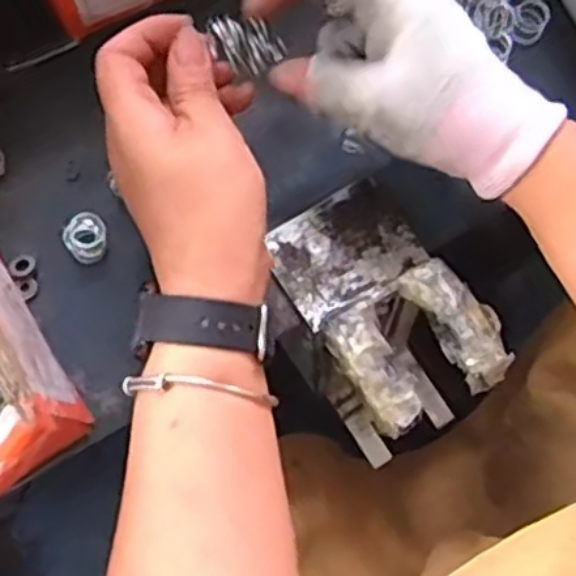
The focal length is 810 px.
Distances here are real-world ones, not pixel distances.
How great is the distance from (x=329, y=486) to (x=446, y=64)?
31.2 centimetres

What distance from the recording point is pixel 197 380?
1.106 ft

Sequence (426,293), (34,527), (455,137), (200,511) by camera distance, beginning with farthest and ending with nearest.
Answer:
(34,527), (426,293), (455,137), (200,511)

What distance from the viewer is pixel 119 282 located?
43.4 cm

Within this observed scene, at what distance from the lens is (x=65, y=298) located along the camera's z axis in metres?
0.430

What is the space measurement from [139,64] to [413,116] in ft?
0.406

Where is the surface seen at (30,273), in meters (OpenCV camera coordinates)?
(-0.135, -0.007, 0.431)

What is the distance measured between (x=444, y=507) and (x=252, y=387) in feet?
1.041

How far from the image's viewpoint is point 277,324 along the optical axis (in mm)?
425

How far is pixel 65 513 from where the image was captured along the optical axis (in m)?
0.498

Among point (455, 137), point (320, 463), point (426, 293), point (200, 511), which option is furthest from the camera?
point (320, 463)

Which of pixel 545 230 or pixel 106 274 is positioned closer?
pixel 545 230

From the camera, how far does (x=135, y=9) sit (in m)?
0.466

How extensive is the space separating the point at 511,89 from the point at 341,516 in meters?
0.308

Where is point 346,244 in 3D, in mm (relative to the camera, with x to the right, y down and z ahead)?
(31, -23, 431)

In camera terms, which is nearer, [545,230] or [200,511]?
[200,511]

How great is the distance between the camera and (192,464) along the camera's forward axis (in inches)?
13.01

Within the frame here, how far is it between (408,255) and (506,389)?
0.244 m

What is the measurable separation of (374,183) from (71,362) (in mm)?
187

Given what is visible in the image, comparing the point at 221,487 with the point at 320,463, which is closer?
the point at 221,487

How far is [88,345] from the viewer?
1.392 feet

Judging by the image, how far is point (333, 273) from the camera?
0.426 meters

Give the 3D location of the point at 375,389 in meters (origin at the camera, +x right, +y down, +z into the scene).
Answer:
(0.042, 0.048, 0.382)
